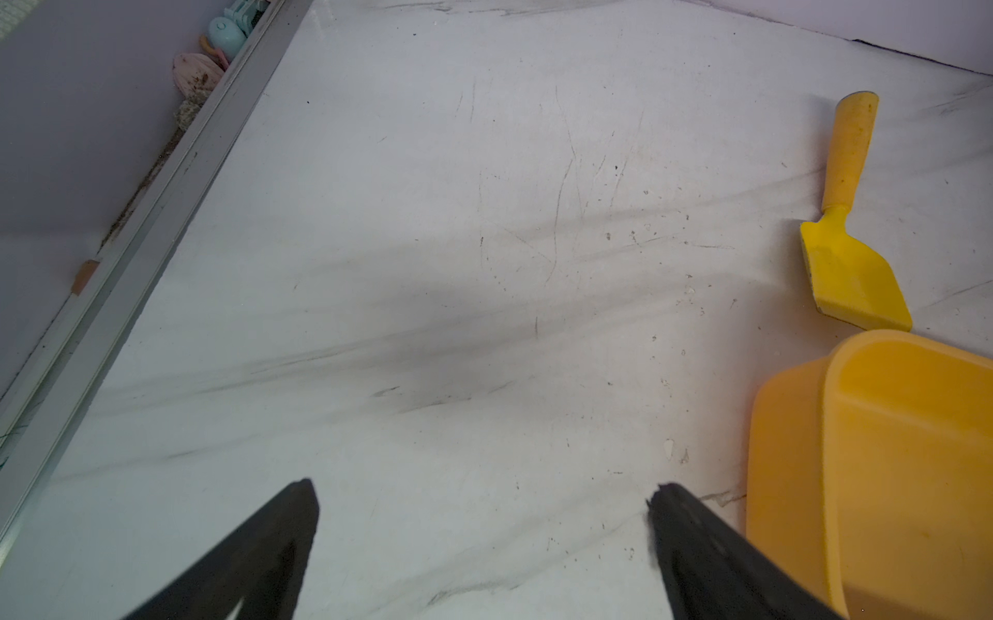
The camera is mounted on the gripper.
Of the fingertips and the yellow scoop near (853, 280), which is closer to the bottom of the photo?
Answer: The fingertips are closer to the bottom edge than the yellow scoop near (853, 280).
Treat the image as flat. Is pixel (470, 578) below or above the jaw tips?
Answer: Pixel (470, 578) appears below the jaw tips in the image.
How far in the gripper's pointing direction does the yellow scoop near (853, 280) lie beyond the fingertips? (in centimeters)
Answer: Approx. 17.6 centimeters.
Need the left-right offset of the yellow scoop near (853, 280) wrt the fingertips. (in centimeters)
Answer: Should be 27.1 centimeters to the right.
